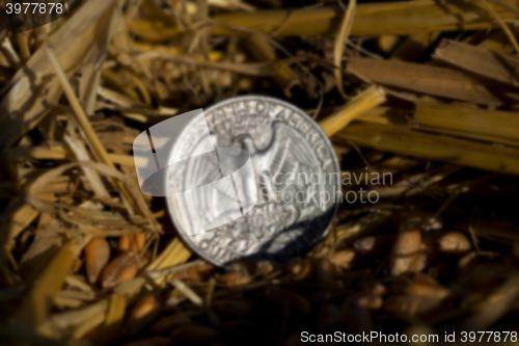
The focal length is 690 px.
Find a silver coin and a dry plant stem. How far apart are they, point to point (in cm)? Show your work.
Silver coin: at (276, 181), depth ≈ 10.2 cm
Dry plant stem: at (86, 124), depth ≈ 8.8 cm
Difference in the image plane ≈ 2.6 cm
Depth difference = 10.2 - 8.8 = 1.4 cm
Total distance = √(difference in the image plane² + depth difference²) = √(2.6² + 1.4²) = 3.0 cm
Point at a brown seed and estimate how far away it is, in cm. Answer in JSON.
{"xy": [97, 258], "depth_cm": 9.4}
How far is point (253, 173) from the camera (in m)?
0.101
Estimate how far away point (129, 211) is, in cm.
9.7
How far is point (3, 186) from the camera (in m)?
0.090
